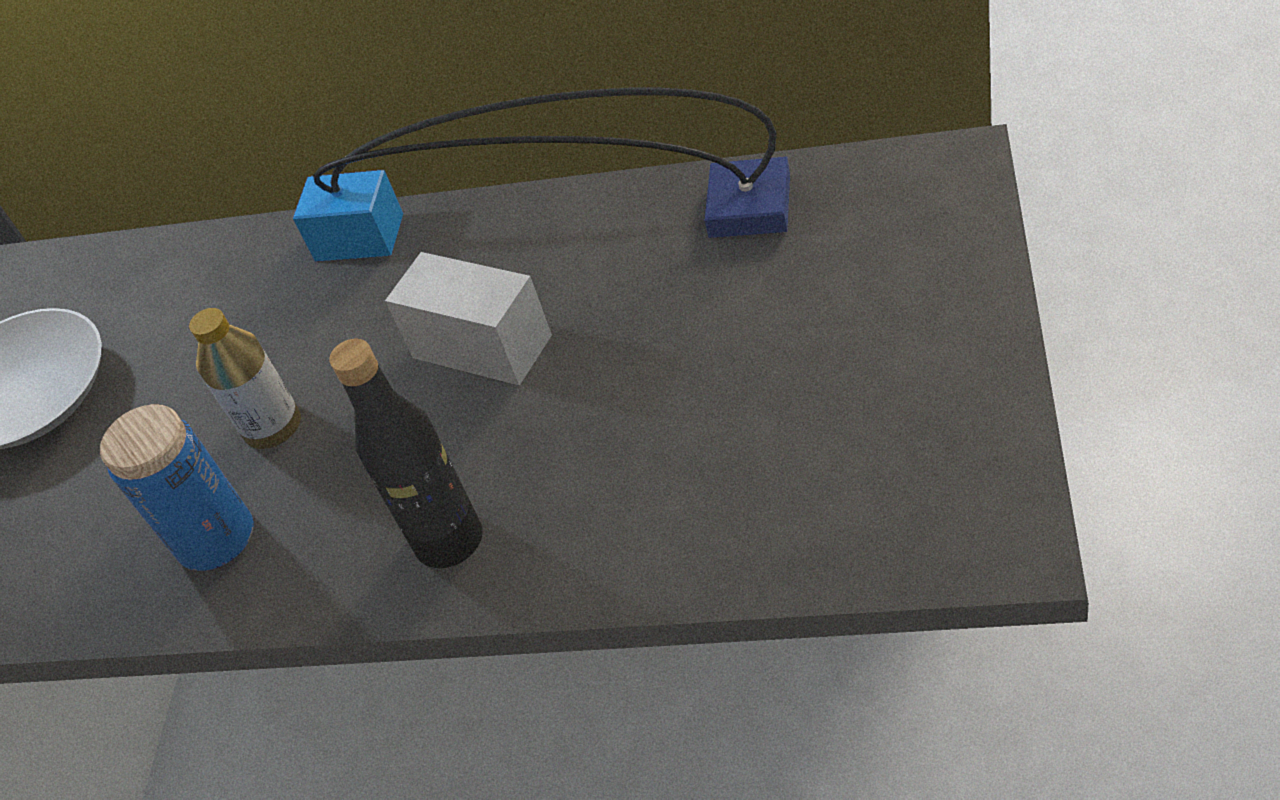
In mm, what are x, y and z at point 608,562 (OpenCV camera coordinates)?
(-25, 129, 1138)

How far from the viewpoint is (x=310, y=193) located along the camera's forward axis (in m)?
1.416

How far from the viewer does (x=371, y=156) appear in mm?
1346

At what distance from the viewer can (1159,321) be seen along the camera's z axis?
7.398ft

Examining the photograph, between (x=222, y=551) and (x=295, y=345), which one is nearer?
(x=222, y=551)

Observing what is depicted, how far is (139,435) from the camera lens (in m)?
1.127

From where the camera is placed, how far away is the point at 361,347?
1016 mm

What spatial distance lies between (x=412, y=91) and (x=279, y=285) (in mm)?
392

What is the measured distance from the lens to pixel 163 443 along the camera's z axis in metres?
1.116

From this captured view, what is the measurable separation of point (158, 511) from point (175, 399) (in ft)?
0.783

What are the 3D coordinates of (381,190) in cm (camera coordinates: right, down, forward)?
(-25.4, -20.6, 140.9)

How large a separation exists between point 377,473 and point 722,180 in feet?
1.562

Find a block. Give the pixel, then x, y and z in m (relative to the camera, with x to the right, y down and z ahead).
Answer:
[470, 317], at (-0.146, -0.071, 1.235)

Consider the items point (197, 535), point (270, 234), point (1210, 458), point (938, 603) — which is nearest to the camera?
point (938, 603)

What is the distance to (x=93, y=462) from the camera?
52.20 inches

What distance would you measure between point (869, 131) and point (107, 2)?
900mm

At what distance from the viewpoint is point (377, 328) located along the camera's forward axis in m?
1.364

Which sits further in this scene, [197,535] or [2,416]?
[2,416]
